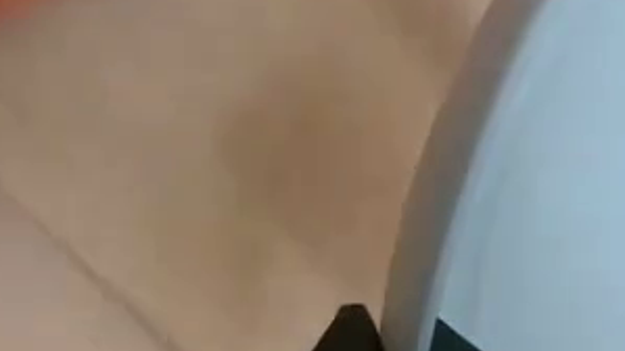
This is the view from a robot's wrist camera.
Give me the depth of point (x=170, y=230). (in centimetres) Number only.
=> 19.1
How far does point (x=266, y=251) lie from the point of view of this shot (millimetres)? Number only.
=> 207
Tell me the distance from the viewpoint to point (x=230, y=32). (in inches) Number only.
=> 7.5
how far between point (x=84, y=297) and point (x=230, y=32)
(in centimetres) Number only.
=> 8.3
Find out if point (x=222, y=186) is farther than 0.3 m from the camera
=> no
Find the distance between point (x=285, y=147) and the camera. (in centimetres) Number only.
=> 20.4
